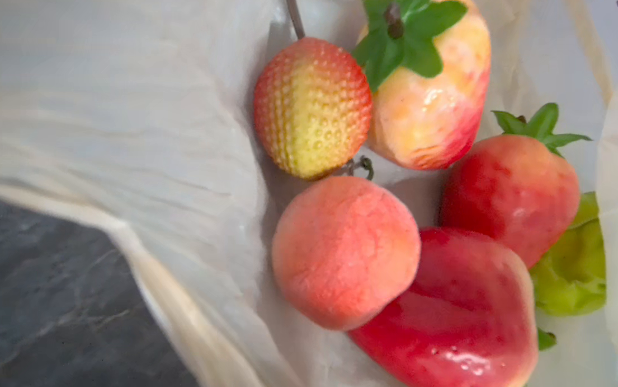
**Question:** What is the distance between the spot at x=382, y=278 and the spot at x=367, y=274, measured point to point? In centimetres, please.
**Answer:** about 0.4 cm

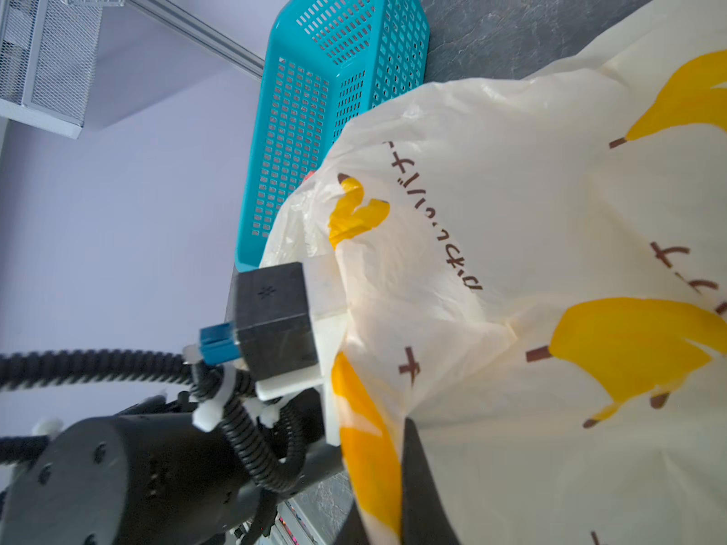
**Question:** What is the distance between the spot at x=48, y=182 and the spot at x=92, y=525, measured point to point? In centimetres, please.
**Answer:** about 70.2 cm

